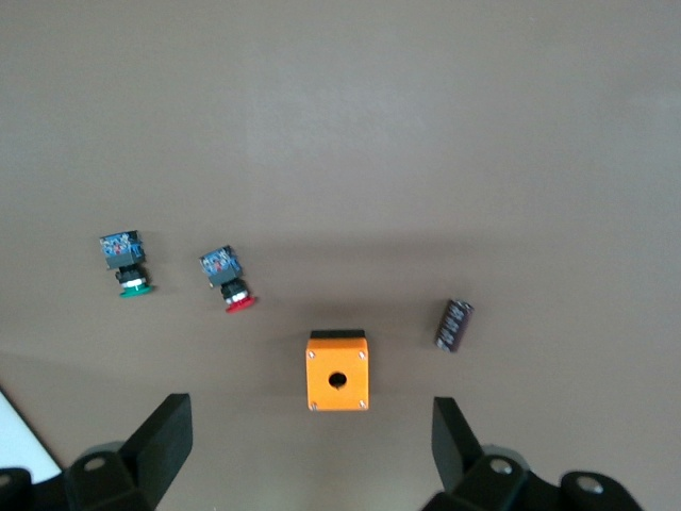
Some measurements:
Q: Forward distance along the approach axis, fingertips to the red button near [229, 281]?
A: 337 millimeters
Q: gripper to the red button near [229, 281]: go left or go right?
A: left
